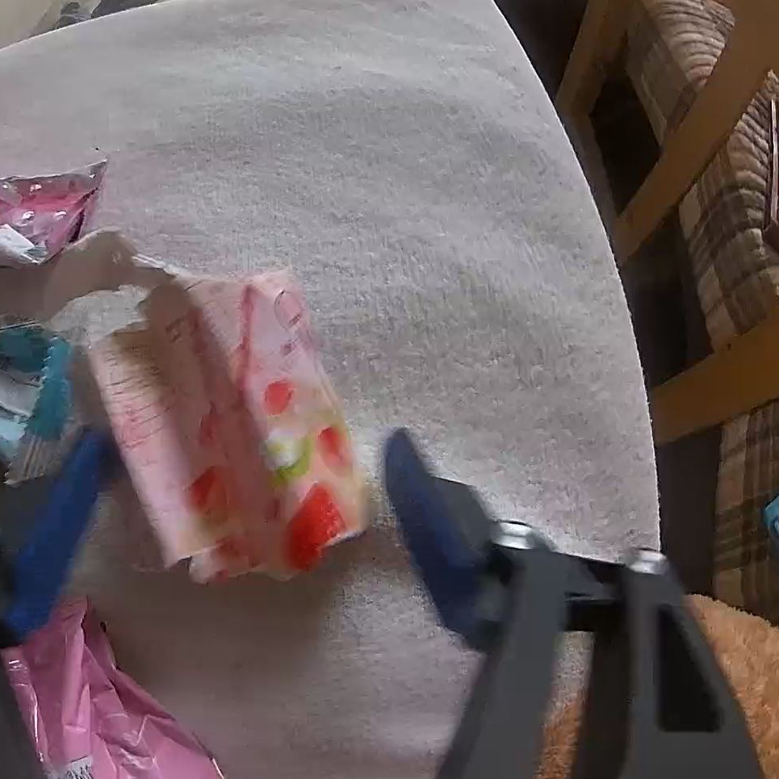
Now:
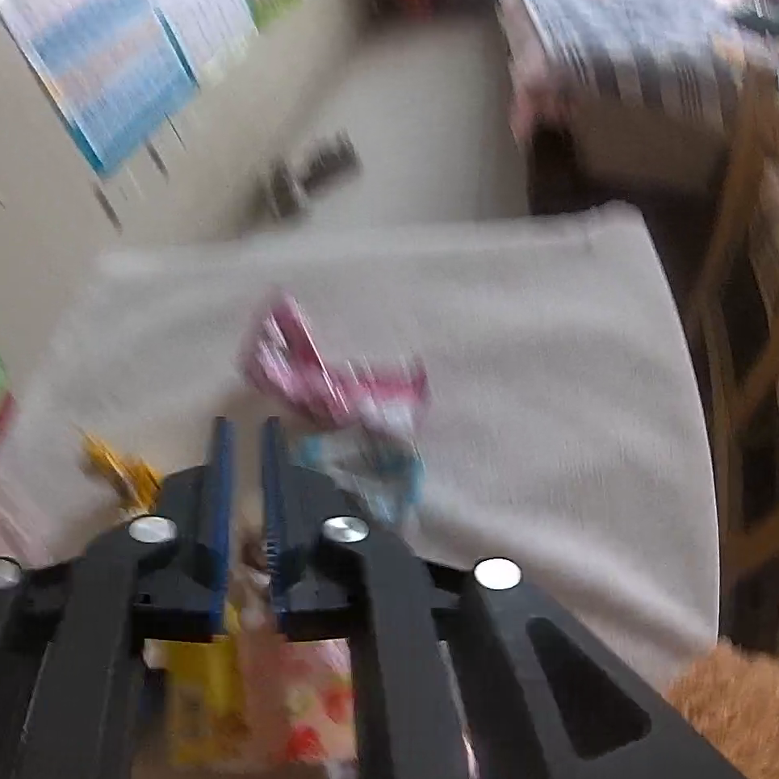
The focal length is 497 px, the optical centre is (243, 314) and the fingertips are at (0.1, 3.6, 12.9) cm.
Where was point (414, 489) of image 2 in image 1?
[46, 380]
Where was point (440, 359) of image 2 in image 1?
[145, 148]
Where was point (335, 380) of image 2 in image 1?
out of view
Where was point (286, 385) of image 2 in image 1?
out of view
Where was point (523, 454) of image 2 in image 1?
[273, 284]
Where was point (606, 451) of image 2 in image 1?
[427, 270]
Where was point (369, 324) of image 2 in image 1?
[63, 119]
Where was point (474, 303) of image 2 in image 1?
[212, 68]
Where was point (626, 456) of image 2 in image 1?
[464, 277]
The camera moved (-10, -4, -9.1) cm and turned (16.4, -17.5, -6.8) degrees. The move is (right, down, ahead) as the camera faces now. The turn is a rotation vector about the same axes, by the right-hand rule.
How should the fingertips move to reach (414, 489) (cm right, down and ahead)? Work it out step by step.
Same point in image 1: (46, 380)
Lens distortion: too large to triangulate
Depth ≈ 22.9 cm
Right of the camera ≈ 8.6 cm
Down from the camera ≈ 8.9 cm
Offset = (right, down, depth) - fingertips = (8.6, 8.9, 22.9) - (0.1, 3.6, 12.9) = (8.5, 5.3, 10.0) cm
Between the fingers? no
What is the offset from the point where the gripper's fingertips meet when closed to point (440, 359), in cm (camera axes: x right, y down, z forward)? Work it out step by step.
Same point in image 1: (145, 148)
Lens distortion: too large to triangulate
Depth ≈ 30.5 cm
Right of the camera ≈ 12.8 cm
Down from the camera ≈ 3.0 cm
Offset = (right, down, depth) - fingertips = (12.8, 3.0, 30.5) - (0.1, 3.6, 12.9) = (12.7, -0.6, 17.6) cm
Between the fingers? no
